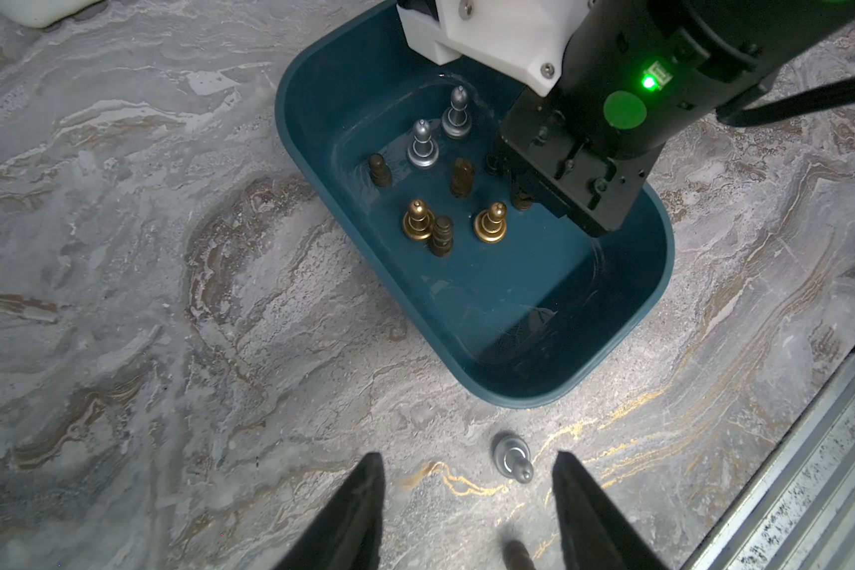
Pointing the fingers straight at the teal storage box at 666,270 calls for a shift of 116 millimeters right and 4 millimeters up.
The range from the camera to the teal storage box at 666,270 is 199 millimeters.
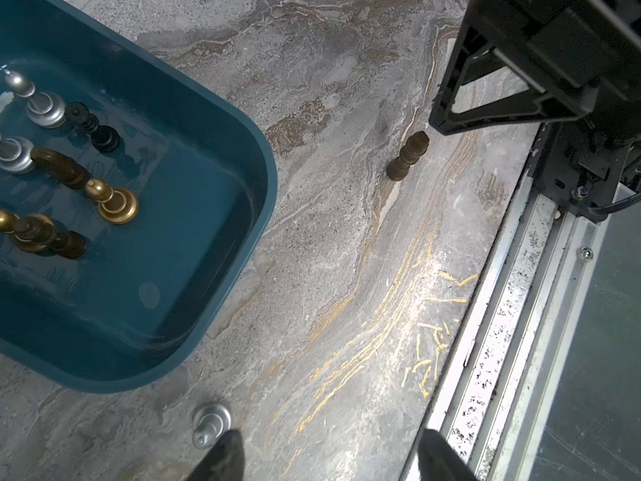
The range from the camera to the metal rail at 506,315 is 267 millimeters.
